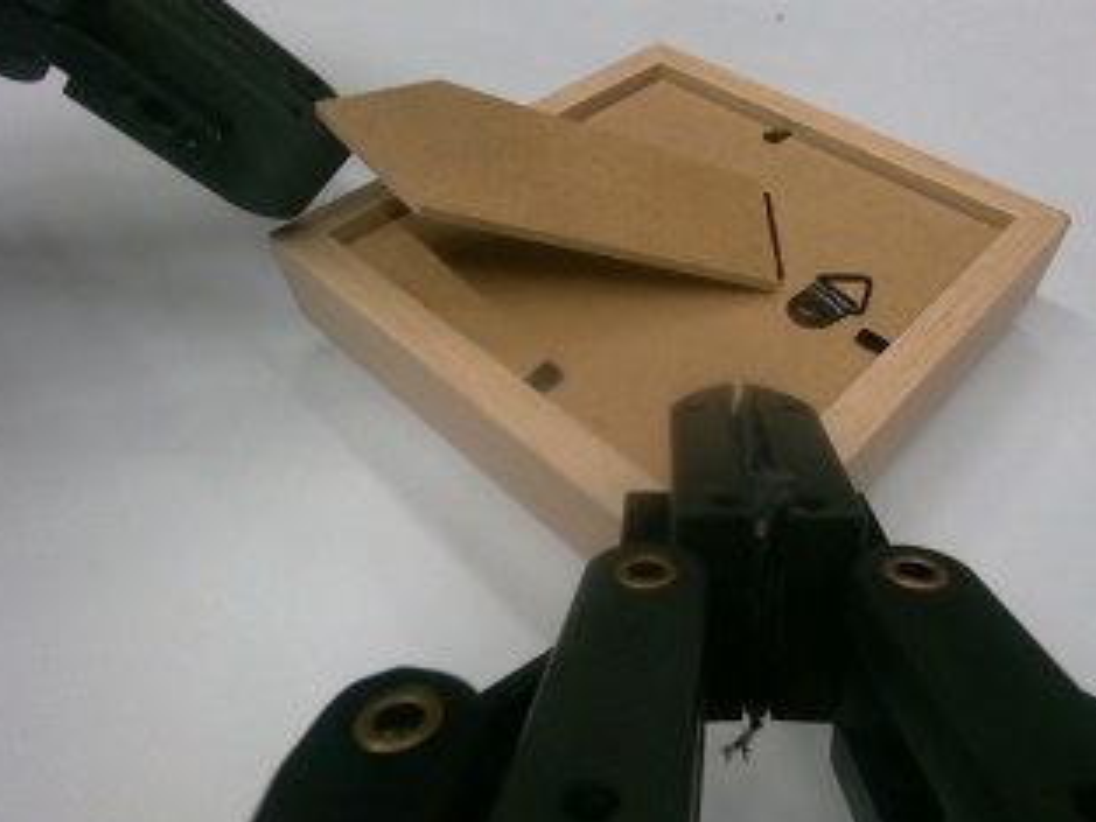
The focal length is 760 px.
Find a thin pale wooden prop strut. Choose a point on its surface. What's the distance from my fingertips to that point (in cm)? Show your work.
Where the fingertips would meet: pixel (720, 463), depth ≈ 11.2 cm
Thin pale wooden prop strut: pixel (495, 166), depth ≈ 14.1 cm
Forward = object depth - fingertip depth = 14.1 - 11.2 = 2.9 cm
Right of the fingertips ≈ -3.9 cm
Down from the fingertips ≈ -5.3 cm
Distance = √(forward² + right² + down²) = √(2.9² + (-3.9)² + (-5.3)²) = 7.2 cm
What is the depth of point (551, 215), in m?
0.139
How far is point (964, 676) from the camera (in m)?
0.058
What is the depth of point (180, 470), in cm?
15.4
